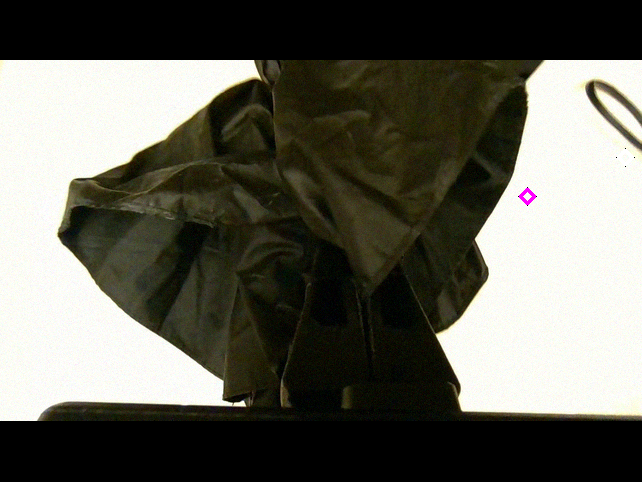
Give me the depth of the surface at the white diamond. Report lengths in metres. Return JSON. {"answer_m": 0.242}
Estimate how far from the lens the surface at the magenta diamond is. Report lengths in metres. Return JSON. {"answer_m": 0.242}
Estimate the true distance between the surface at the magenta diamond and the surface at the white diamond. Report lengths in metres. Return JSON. {"answer_m": 0.082}
